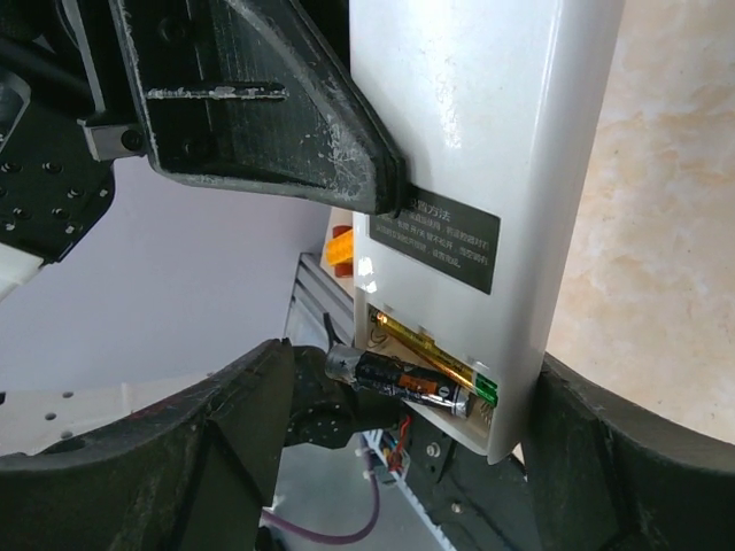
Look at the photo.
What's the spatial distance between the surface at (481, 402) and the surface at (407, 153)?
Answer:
6.2 centimeters
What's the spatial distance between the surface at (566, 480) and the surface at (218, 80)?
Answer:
13.0 centimeters
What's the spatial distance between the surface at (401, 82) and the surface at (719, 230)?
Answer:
25.6 centimeters
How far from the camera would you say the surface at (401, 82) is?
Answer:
9.5 centimeters
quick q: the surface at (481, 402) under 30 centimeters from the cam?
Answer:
yes
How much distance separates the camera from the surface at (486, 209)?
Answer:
9.0 centimeters
